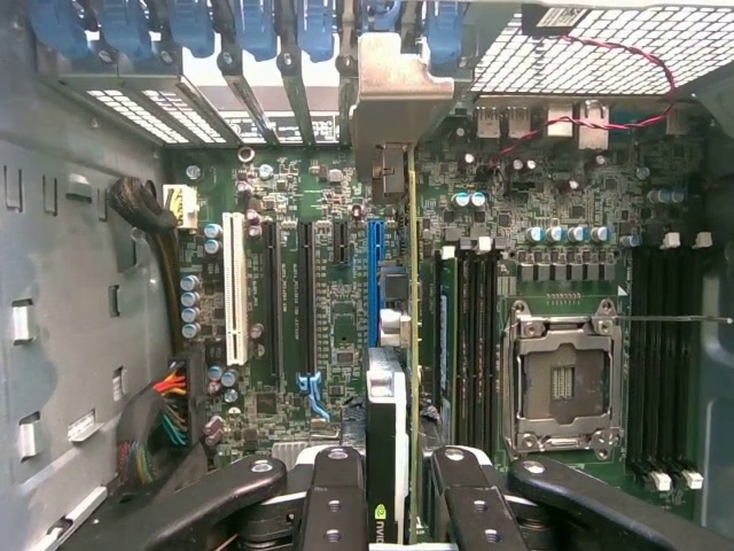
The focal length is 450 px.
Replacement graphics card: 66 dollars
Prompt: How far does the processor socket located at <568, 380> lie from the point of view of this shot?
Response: The depth is 279 millimetres.

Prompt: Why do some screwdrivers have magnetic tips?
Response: A magnetic tip holds steel screws in place so they are less likely to drop while being positioned.

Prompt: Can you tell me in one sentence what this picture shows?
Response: A black gripper is holding a card upright inside an open desktop computer case, with a green circuit board full of slots and connectors behind it.

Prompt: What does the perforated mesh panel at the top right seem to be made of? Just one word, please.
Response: Metal

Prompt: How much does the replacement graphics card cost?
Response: 66 dollars

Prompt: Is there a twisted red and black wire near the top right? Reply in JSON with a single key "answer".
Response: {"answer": "yes"}

